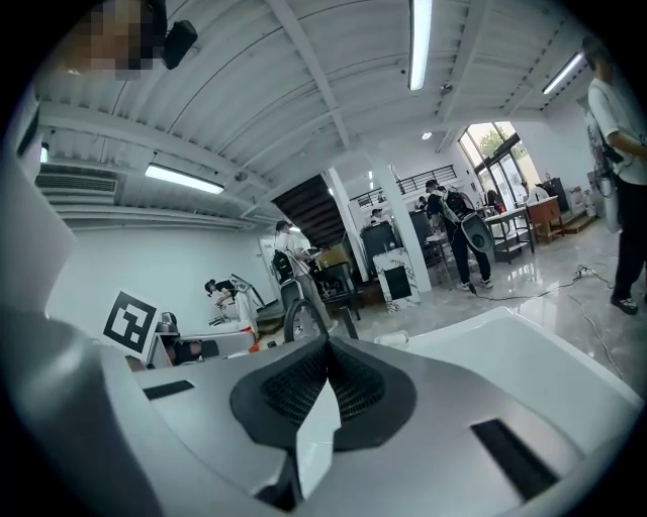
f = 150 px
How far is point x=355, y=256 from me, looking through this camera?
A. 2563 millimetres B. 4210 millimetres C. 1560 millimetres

B

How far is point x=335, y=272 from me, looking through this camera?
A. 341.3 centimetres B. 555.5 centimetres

A

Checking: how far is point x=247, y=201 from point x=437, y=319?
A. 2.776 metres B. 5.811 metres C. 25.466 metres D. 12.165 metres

B

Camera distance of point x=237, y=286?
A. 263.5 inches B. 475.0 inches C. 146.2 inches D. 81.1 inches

C

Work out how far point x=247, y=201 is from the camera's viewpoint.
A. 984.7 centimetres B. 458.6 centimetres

B

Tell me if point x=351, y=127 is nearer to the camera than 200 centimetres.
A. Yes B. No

B

